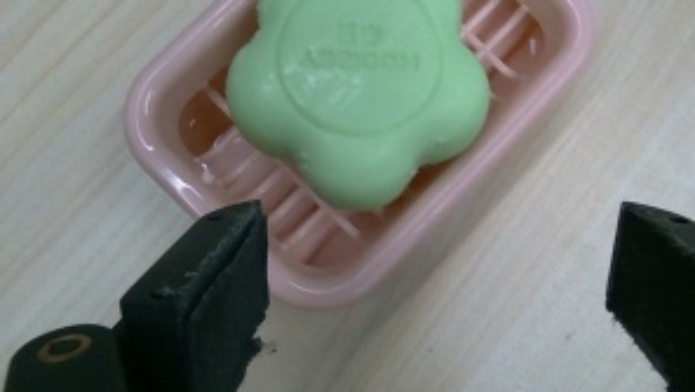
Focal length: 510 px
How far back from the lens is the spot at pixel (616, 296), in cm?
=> 9.1 centimetres
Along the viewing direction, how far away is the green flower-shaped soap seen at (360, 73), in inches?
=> 4.7 inches
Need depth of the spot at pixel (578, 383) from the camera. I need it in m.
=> 0.158 metres
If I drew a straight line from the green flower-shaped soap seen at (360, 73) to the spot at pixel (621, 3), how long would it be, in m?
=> 0.117 metres
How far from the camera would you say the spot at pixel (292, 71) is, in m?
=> 0.120 metres
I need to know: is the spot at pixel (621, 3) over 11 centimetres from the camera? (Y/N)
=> Y
